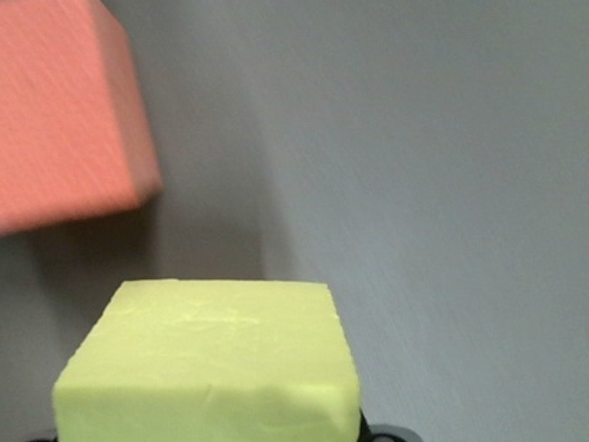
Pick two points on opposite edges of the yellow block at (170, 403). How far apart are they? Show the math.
True size ≈ 6.2 cm
Opposite edges: (54, 403), (358, 403)
Size in pixels = 358 − 54 = 304 px
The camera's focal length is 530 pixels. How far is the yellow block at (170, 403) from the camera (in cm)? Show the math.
Depth = focal length × true size ÷ size in pixels = 530 × 6.2 ÷ 304 = 10.8 cm
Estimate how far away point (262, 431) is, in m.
0.11
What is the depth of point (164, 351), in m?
0.12
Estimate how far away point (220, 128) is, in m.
0.21
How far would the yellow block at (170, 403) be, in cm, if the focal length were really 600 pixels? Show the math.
Depth = focal length × true size ÷ size in pixels = 600 × 6.2 ÷ 304 = 12.2 cm
